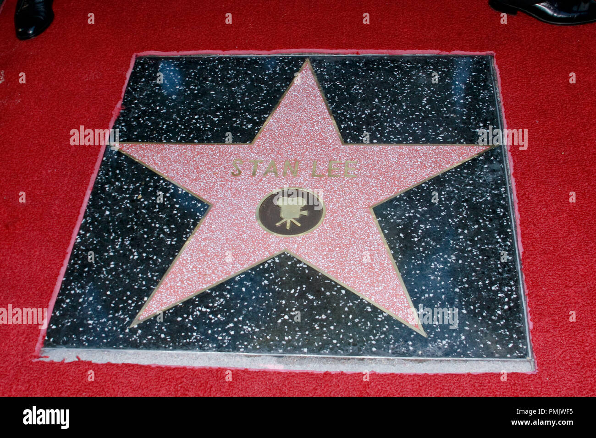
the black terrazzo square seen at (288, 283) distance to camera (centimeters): 146
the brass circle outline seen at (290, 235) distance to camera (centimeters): 153
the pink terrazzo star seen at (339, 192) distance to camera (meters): 1.59
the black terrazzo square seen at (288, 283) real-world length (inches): 36
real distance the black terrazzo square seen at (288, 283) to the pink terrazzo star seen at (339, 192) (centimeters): 25
